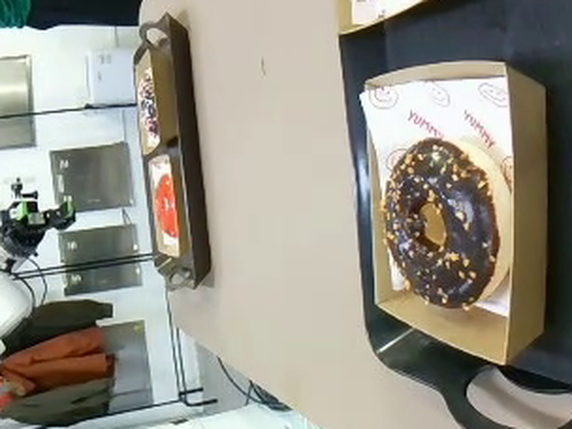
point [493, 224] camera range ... 32 centimetres
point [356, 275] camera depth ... 53 centimetres
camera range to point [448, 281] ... 35 centimetres
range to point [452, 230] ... 35 centimetres
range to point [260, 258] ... 73 centimetres
